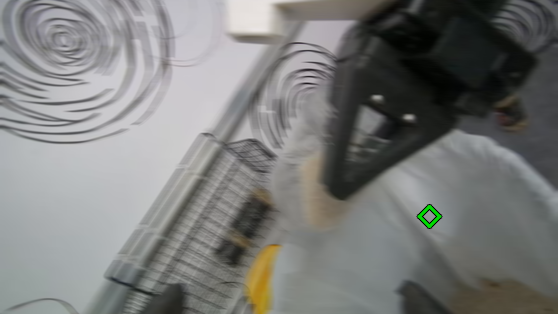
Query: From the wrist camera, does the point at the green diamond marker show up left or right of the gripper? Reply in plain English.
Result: I'd say right.
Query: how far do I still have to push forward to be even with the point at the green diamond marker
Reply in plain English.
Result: 15.3 centimetres forward.
